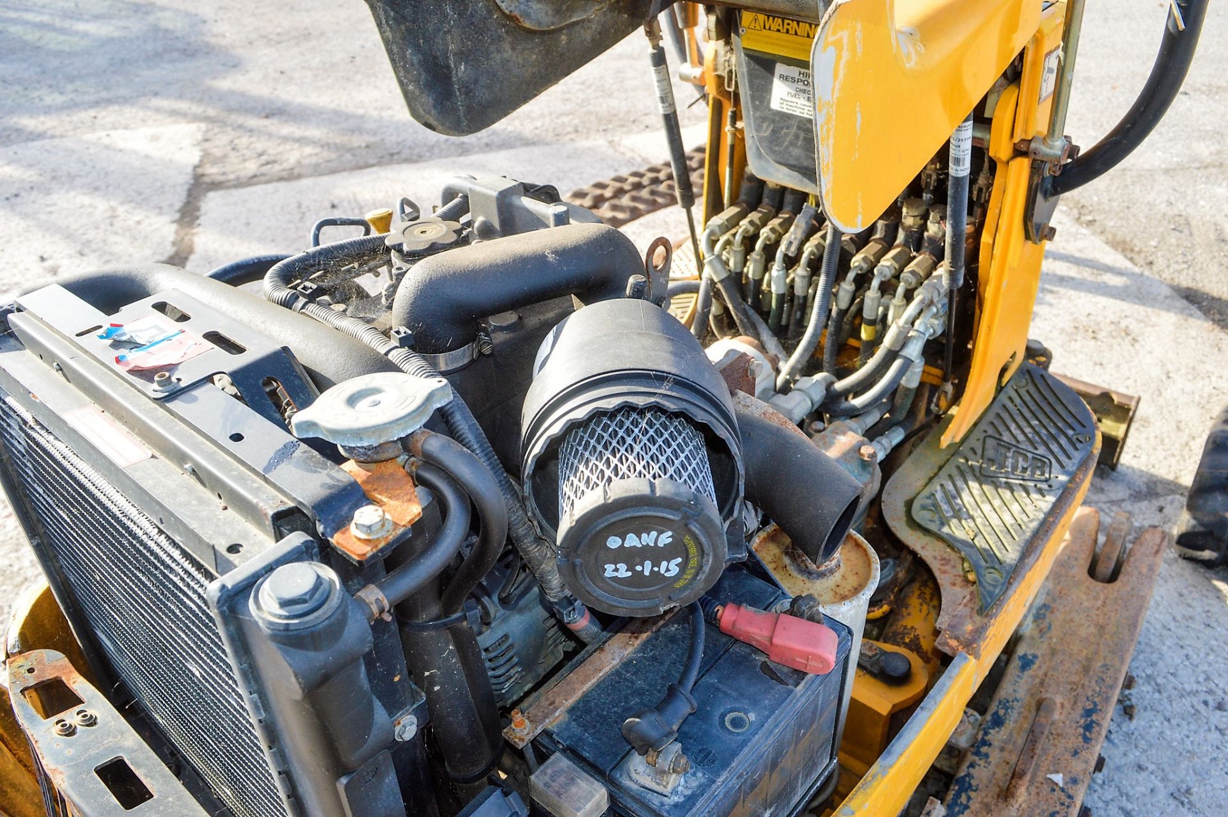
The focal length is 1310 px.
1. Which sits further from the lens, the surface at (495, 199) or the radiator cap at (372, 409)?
Probably the surface at (495, 199).
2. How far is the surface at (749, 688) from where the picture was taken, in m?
It's about 0.784 metres away.
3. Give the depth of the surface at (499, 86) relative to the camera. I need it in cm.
Roughly 91.3 centimetres.
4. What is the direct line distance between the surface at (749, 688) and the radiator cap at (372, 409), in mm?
It comes to 285 millimetres.
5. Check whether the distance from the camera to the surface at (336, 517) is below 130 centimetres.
yes
